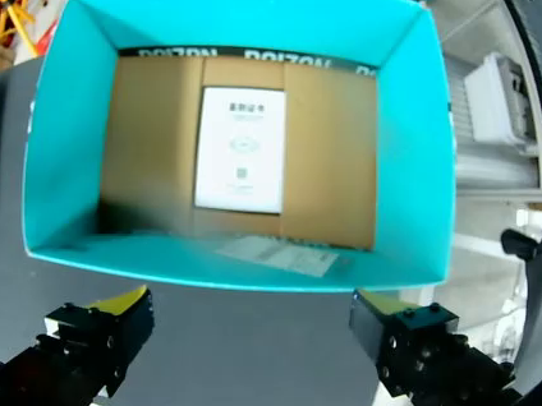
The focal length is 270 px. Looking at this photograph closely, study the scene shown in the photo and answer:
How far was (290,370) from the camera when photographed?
35.7 centimetres

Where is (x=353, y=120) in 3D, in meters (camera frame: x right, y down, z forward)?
(0.114, -0.111, 0.346)

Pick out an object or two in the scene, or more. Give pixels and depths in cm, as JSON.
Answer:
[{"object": "teal shoebox", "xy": [61, 127], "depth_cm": 22.1}]

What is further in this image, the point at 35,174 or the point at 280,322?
the point at 280,322

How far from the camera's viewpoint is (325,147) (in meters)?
0.35

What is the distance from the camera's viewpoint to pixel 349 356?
36.3 centimetres

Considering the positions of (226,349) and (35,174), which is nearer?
(35,174)

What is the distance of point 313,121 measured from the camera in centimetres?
34.4

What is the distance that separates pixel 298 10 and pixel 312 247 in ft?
0.90

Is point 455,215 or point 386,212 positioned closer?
point 386,212

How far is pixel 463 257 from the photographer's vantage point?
40.5 cm

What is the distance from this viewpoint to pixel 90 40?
23.3cm

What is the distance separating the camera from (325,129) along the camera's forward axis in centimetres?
34.5

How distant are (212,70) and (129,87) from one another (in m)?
0.12

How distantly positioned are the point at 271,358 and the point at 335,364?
0.10 m

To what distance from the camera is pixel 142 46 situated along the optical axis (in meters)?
0.29

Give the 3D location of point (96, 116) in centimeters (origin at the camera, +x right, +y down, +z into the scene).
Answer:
(-23.1, -11.5, 29.3)
